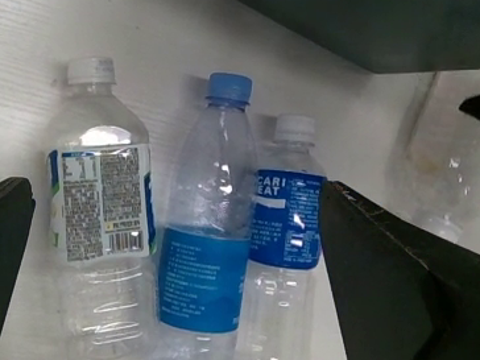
Prompt: Along the gripper's axis, how far is the blue label at (202, 267) ahead of the jaws?
Response: 6.9 cm

Prompt: In which direction and by how much should the end effector translate sideways to align with the white-cap bottle at (274, 338)?
Response: 6.8 cm to the right

Prompt: Is the blue label at (202, 267) on the left or right of the gripper as seen in the photo?
Response: right

Prompt: How far ahead of the fingertips, along the approach axis, is the white-cap bottle at (274, 338)?
Response: 4.5 cm

